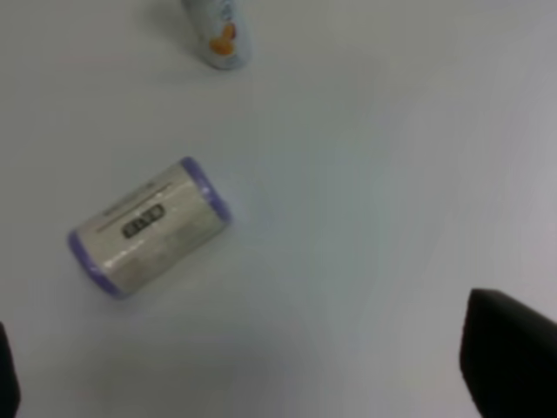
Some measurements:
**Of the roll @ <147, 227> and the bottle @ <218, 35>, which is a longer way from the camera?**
It would be the bottle.

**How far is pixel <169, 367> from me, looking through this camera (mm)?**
The camera is 410 millimetres from pixel <169, 367>.

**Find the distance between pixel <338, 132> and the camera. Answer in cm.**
Its depth is about 47.2 centimetres.

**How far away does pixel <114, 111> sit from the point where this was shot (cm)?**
I'd say 54.2 centimetres.

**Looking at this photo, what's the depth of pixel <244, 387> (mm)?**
Roughly 391 millimetres.

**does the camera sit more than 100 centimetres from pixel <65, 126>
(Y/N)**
N

